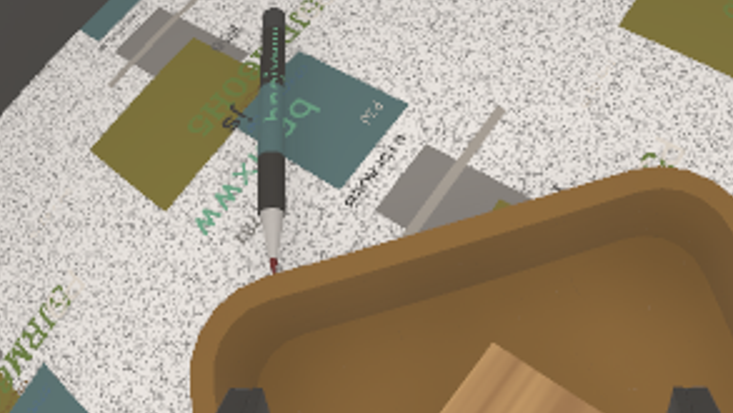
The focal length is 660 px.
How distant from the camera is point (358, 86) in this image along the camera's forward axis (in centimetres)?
25.2

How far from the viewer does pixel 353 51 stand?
10.28 inches

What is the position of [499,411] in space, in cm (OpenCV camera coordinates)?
(2.8, 4.5, 13.6)

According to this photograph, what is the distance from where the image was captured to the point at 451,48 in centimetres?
25.1

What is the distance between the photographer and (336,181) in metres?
0.233

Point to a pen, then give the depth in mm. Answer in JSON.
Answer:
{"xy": [271, 131], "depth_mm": 238}

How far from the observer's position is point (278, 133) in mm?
239

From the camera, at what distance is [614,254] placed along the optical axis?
0.642 ft

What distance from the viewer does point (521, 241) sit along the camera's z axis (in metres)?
0.181

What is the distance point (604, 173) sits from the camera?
0.213m

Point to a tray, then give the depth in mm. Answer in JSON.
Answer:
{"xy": [589, 321], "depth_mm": 188}
